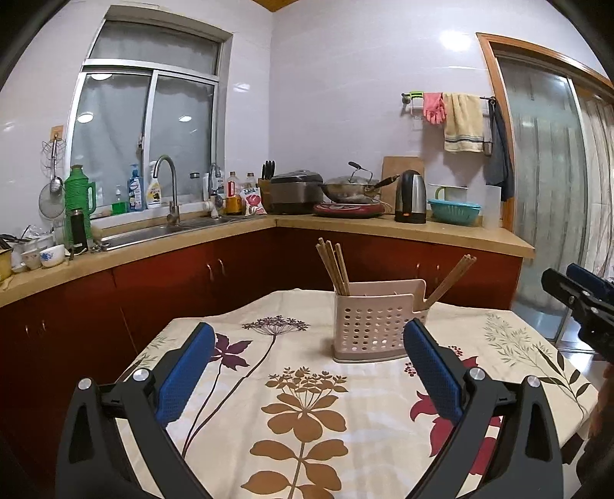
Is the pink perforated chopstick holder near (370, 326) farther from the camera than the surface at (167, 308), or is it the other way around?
The farther one is the surface at (167, 308).

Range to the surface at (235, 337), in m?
About 0.505m.

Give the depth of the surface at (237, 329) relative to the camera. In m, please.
I'd estimate 0.536m.

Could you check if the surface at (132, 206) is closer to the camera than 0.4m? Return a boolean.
False

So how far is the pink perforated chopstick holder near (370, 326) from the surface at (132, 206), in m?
1.281m or so.

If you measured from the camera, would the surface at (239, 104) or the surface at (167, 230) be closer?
The surface at (167, 230), it seems.

